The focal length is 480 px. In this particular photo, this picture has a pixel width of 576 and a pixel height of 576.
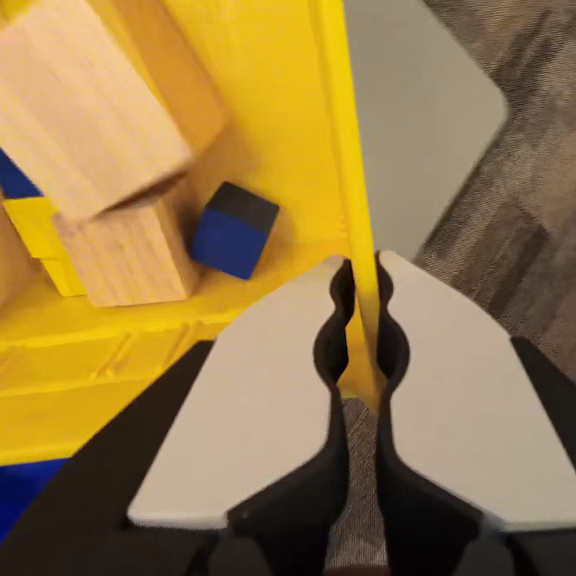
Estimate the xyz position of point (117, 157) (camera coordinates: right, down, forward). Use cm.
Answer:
(-4.9, -3.9, 15.6)

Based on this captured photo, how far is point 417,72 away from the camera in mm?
454

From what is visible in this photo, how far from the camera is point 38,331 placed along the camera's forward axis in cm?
19.8

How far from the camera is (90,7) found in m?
0.136

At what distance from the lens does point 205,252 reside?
0.615ft

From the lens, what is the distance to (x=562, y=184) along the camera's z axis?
1310 mm

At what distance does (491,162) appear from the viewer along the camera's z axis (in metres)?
1.252

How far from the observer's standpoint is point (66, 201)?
165 millimetres

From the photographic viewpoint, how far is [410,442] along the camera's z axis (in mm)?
71

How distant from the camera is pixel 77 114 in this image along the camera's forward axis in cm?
15.0
